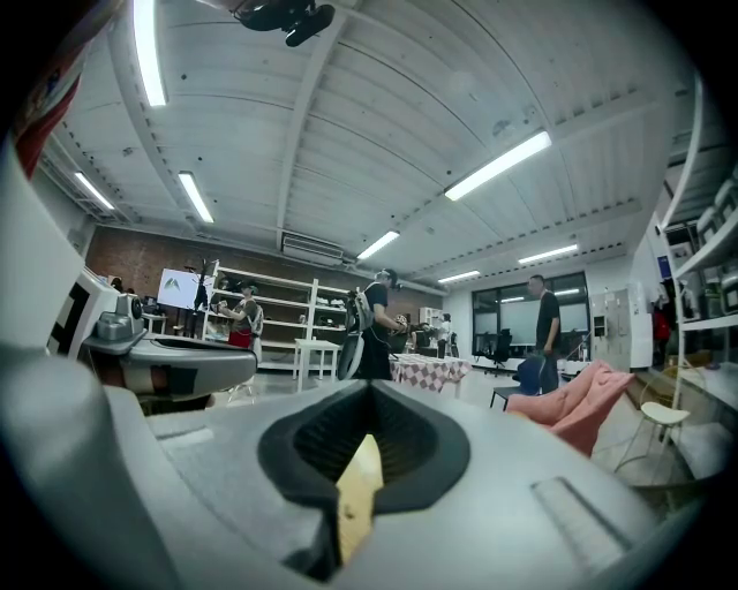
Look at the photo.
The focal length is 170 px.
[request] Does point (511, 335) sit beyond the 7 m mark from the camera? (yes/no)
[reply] no
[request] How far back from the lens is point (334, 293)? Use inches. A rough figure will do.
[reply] roughly 154 in
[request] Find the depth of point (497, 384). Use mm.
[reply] roughly 2948 mm
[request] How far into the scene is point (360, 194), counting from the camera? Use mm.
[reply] roughly 2219 mm
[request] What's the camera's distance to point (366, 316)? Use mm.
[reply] roughly 1511 mm
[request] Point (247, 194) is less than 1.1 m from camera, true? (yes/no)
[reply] no
